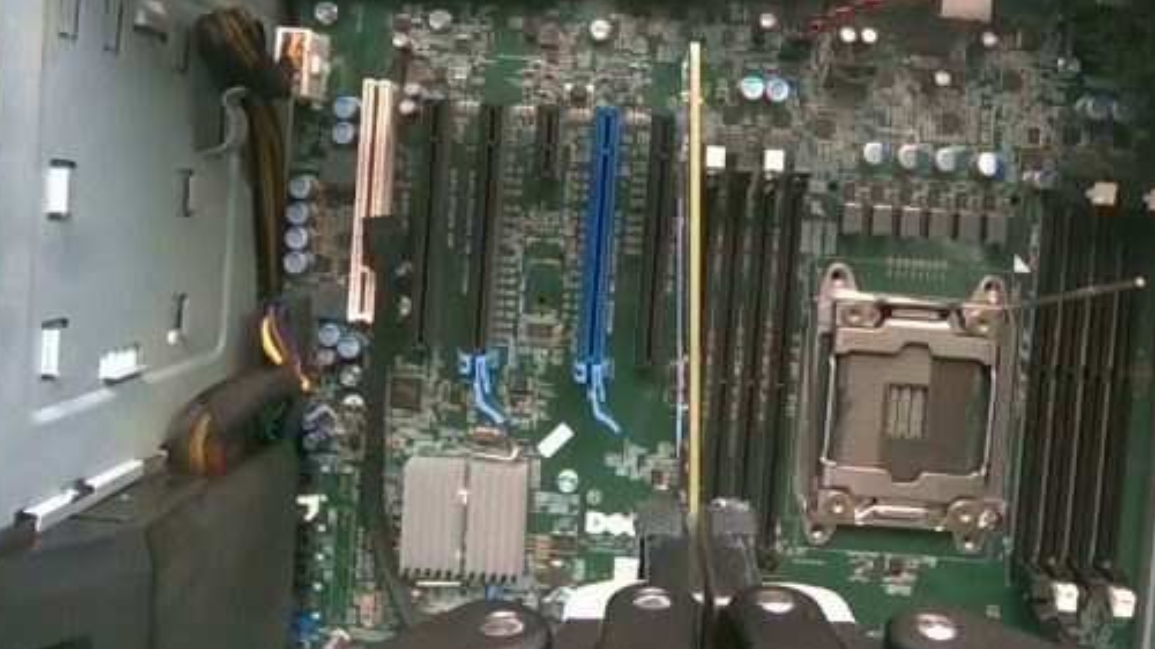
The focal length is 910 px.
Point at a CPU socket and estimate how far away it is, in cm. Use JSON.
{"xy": [906, 377], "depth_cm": 33.0}
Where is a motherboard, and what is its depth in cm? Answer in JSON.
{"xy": [906, 199], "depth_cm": 33.2}
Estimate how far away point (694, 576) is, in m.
0.127
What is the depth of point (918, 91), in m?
0.331
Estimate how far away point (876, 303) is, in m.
0.330
